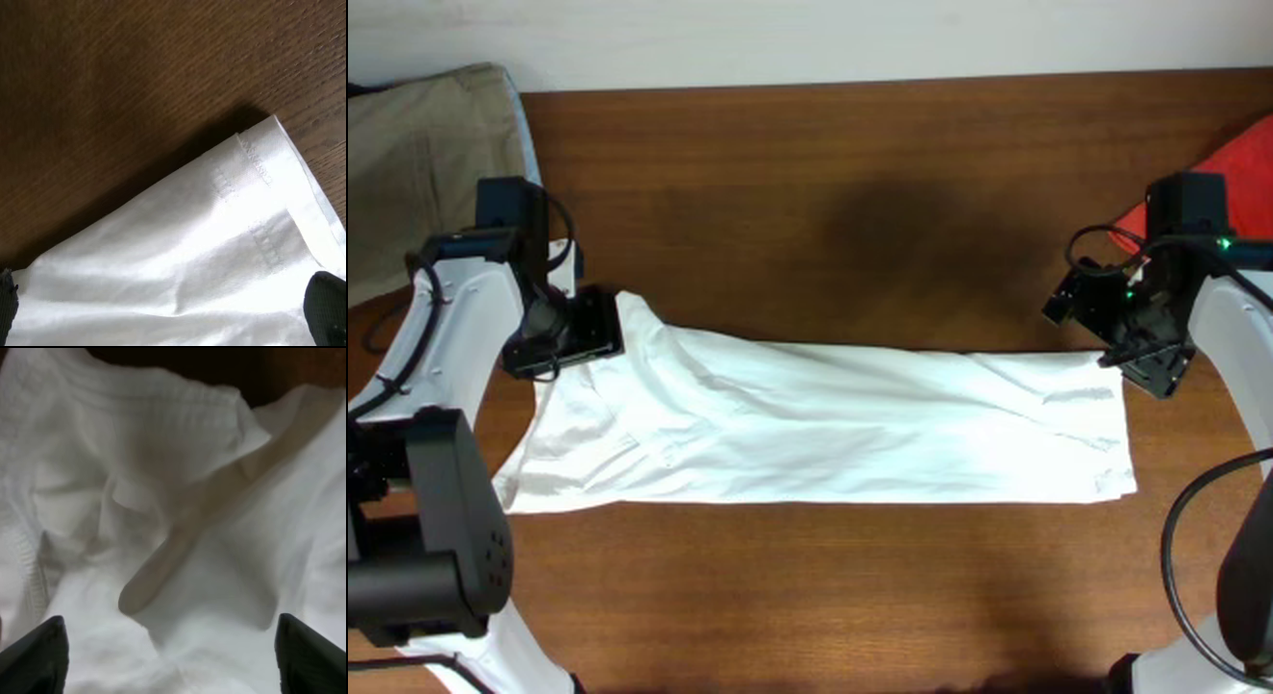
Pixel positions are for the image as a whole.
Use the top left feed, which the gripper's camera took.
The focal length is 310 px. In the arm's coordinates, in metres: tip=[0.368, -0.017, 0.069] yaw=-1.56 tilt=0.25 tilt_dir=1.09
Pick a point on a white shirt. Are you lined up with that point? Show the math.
White shirt: pixel (211, 251)
Going straight down, the gripper lands at: (189, 204)
Gap right in the picture ≈ 0.012 m
Gap up in the picture ≈ -0.028 m
Picture right, in the arm's axes = (cos(yaw), sin(yaw)) = (cos(-1.56), sin(-1.56)) = (0.011, -1.000)
Picture up, in the arm's axes = (-sin(yaw), cos(yaw)) = (1.000, 0.011)
Move = gap right × picture right + gap up × picture up = 0.012 × (0.011, -1.000) + (-0.028) × (1.000, 0.011) = (-0.028, -0.012) m
Goal = tip + move = (0.368, -0.017) + (-0.028, -0.012) = (0.340, -0.029) m
Length of the move = √((-0.028)² + (-0.012)²) = 0.030 m
Lined up (within 0.02 m)? 0.030 ≥ 0.02, so no
